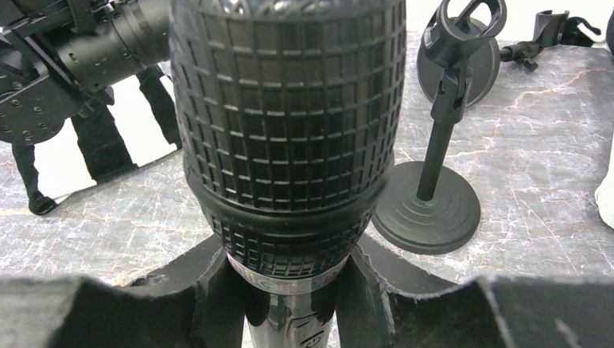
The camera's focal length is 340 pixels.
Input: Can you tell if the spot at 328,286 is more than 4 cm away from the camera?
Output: yes
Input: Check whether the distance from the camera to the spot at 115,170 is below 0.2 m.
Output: no
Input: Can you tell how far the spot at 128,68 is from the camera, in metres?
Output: Estimated at 0.275 m.
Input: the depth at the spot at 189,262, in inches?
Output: Somewhere near 3.4 in.
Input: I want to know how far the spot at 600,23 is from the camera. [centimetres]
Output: I'd say 52.5 cm.
